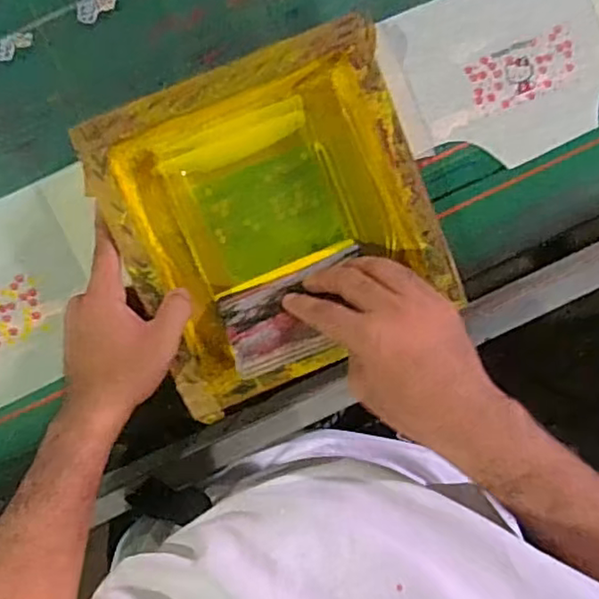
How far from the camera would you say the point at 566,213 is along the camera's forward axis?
571mm

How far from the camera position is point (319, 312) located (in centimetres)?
42.3

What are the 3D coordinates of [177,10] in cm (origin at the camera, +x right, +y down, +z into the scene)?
(-10.1, -23.9, 51.1)

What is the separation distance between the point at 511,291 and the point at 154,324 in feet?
1.078

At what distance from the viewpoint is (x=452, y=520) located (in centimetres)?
36.8

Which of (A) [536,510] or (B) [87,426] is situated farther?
(B) [87,426]

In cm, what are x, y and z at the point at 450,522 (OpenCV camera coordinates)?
(8.9, 13.2, 36.4)

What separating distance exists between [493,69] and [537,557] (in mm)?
390

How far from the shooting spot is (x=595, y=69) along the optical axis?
53.6cm

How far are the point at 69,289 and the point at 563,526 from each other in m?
0.407

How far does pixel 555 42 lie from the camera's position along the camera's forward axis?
535 mm

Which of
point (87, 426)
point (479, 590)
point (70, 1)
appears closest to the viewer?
point (479, 590)

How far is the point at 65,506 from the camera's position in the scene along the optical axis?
1.354 ft

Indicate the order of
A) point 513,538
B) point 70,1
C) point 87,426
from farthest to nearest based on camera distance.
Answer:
point 70,1 → point 87,426 → point 513,538

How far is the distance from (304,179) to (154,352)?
19.2 centimetres

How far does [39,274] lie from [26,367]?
0.080 metres

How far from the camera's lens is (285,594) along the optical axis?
309 mm

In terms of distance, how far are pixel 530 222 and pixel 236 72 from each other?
0.968 feet

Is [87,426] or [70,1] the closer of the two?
[87,426]

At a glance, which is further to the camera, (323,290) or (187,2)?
(187,2)

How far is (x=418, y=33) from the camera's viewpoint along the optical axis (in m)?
0.521

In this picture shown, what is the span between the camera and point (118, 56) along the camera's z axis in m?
0.512

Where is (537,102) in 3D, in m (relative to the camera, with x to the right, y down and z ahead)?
(0.206, -0.171, 0.537)
